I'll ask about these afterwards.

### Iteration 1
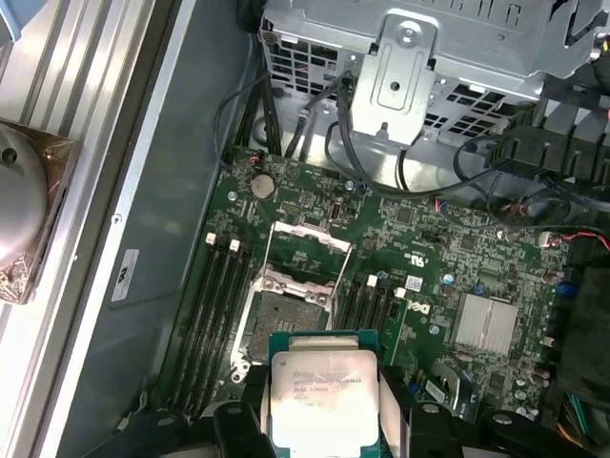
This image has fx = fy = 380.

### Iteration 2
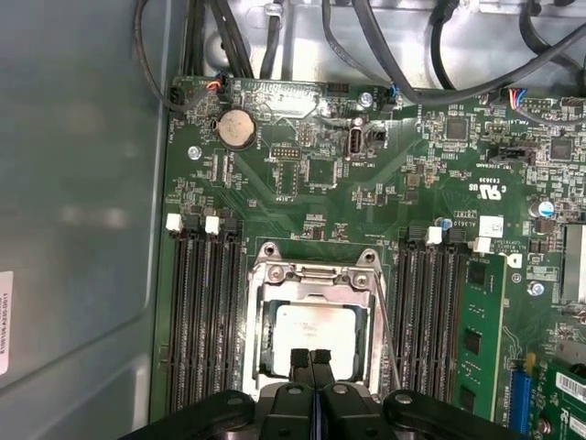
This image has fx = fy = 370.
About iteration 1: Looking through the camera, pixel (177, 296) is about 31.2 centimetres away.
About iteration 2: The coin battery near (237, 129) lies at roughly 19.9 centimetres from the camera.
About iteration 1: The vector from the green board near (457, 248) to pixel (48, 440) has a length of 30.0 centimetres.
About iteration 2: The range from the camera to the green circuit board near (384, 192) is 20.3 centimetres.
